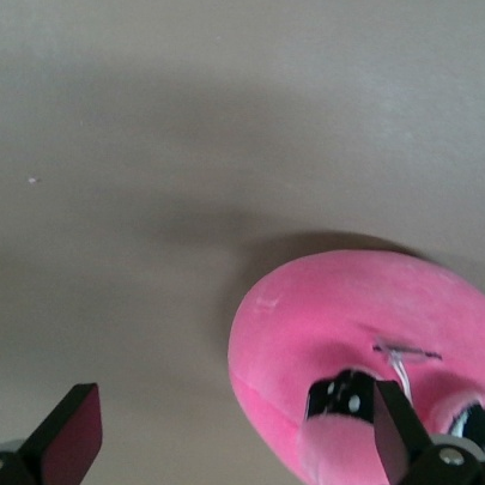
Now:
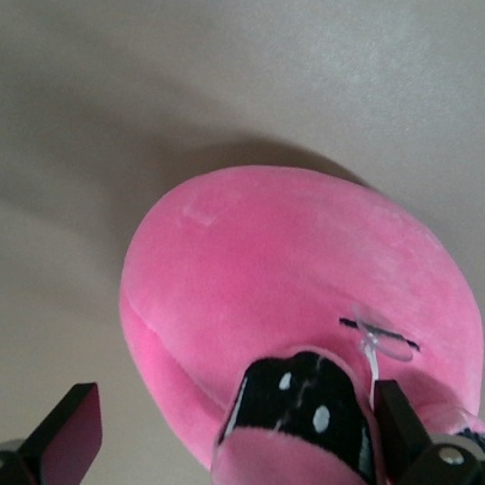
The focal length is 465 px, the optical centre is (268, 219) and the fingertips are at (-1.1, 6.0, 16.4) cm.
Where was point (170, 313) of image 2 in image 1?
[260, 371]
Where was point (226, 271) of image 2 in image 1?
[290, 332]
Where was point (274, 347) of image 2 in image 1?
[328, 374]
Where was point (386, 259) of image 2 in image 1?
[403, 299]
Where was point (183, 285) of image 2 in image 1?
[264, 350]
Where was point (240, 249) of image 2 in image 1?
[296, 316]
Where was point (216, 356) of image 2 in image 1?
[294, 392]
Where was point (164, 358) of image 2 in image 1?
[264, 406]
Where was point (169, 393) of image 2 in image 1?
[273, 430]
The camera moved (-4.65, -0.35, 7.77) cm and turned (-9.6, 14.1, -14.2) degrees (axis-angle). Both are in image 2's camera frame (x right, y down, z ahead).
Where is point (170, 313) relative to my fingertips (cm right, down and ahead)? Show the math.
Same point in image 1: (260, 371)
Lens distortion: small
Corrected for the turn = (260, 371) rotated by (9.6, -14.1, 14.2) degrees = (118, 273)
Parallax in x = 118 - 170 = -52 px
Pixels from centre = 118 - 268 = -150 px
Depth = (focal length * move right - pixels from centre * move ahead) / parallax = (465 * (-4.65) - (-150) * 7.77) / (-52) = (-2162.25 - (-1165.5)) / (-52) = -996.75 / (-52) = 19.2 cm
Right of the camera = (x - centre x) * depth / focal length = (170 - 268) * 19.2 / 465 = -4.0 cm
Down from the camera = (y - centre y) * depth / focal length = (313 - 219) * 19.2 / 465 = 3.9 cm
From the fingertips = (right, down, depth) - fingertips = (-4.0, 3.9, 19.2) - (-1.1, 6.0, 16.4) = (-2.9, -2.1, 2.8) cm
Between the fingers? no
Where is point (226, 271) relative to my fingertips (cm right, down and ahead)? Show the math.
Same point in image 1: (290, 332)
Lens distortion: small
Corrected for the turn = (290, 332) rotated by (9.6, -14.1, 14.2) degrees = (157, 242)
Parallax in x = 157 - 226 = -69 px
Pixels from centre = 157 - 268 = -111 px
Depth = (focal length * move right - pixels from centre * move ahead) / parallax = (465 * (-4.65) - (-111) * 7.77) / (-69) = (-2162.25 - (-862.47)) / (-69) = -1299.78 / (-69) = 18.8 cm
Right of the camera = (x - centre x) * depth / focal length = (226 - 268) * 18.8 / 465 = -1.7 cm
Down from the camera = (y - centre y) * depth / focal length = (271 - 219) * 18.8 / 465 = 2.1 cm
From the fingertips = (right, down, depth) - fingertips = (-1.7, 2.1, 18.8) - (-1.1, 6.0, 16.4) = (-0.6, -3.9, 2.4) cm
Between the fingers? no
